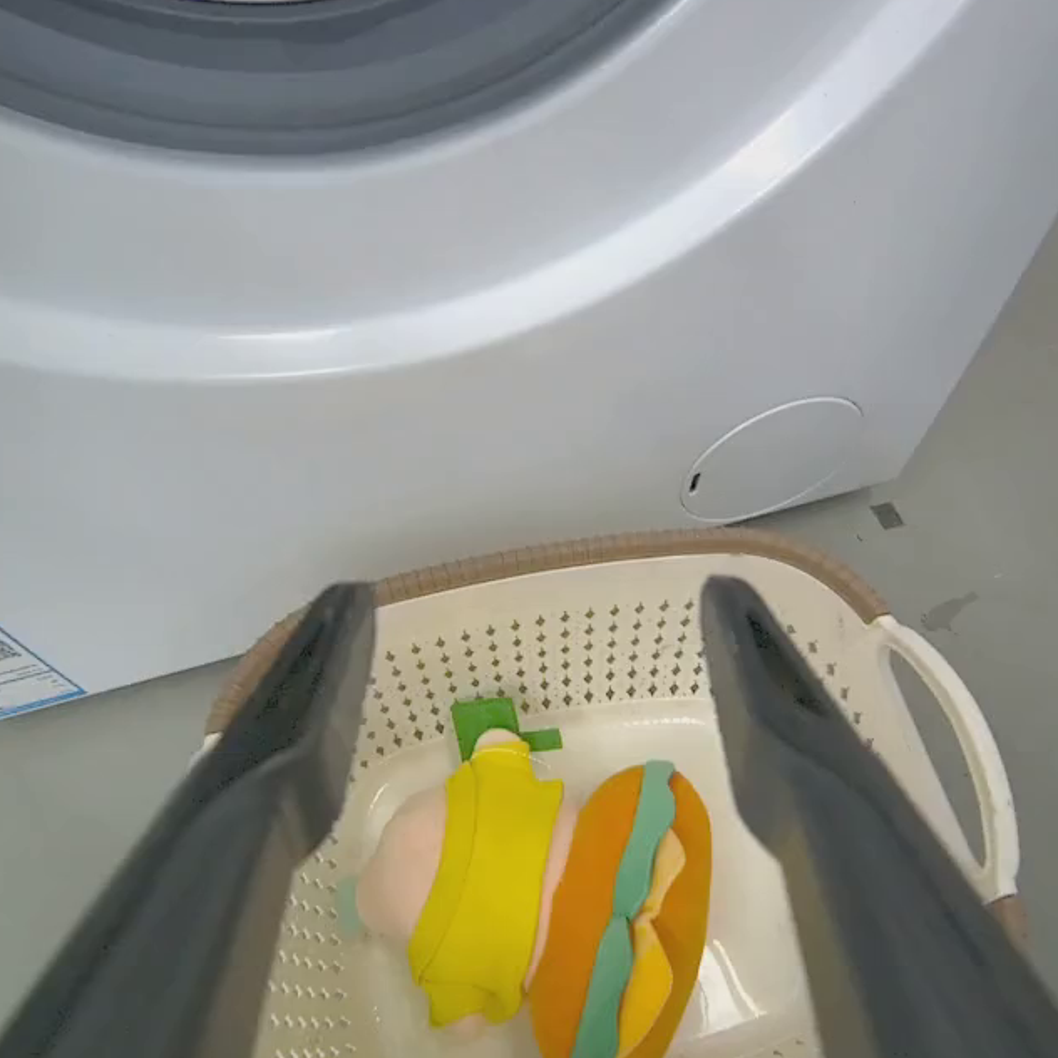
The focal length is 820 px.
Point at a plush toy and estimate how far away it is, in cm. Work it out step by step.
Position in the image: (539, 893)
Edge pixels: (398, 809), (696, 974)
Apparent size = √((696 - 398)² + (974 - 809)²) = 341 px
Physical size ≈ 15.7 cm
Distance from the camera = focal length × physical size / apparent size = 820 × 15.7 / 341 = 37.8 cm
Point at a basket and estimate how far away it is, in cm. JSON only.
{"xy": [554, 625], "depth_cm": 41.3}
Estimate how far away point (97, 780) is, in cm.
47.4
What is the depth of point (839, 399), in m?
0.444
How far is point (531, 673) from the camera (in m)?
0.441
